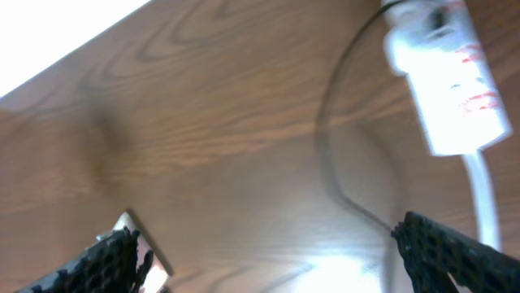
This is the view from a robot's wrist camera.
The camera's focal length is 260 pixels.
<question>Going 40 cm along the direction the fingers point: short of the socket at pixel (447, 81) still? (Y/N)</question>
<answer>N</answer>
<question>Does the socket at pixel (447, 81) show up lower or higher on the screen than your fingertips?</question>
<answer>higher</answer>
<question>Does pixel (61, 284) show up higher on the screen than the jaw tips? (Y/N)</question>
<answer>N</answer>
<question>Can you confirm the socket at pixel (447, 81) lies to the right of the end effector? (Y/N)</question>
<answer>Y</answer>
